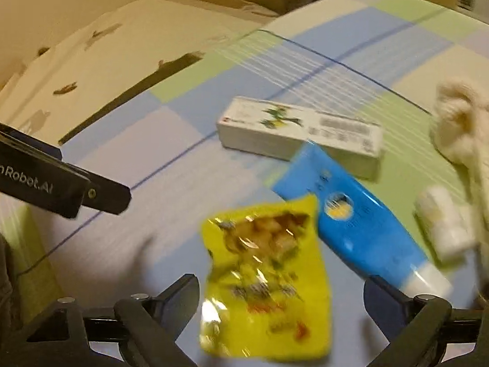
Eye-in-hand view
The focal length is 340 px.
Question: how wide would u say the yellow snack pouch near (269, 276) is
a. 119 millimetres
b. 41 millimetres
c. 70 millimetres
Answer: c.

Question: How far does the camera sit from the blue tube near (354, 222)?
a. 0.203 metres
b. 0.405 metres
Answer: a.

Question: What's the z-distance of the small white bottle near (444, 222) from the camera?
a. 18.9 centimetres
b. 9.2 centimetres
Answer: a.

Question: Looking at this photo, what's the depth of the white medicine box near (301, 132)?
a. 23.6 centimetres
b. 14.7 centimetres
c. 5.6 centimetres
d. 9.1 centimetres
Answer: a.

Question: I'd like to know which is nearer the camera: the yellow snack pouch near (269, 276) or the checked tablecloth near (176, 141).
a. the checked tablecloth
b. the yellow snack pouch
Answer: b.

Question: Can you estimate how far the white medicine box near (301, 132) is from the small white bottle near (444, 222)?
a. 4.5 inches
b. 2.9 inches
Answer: a.

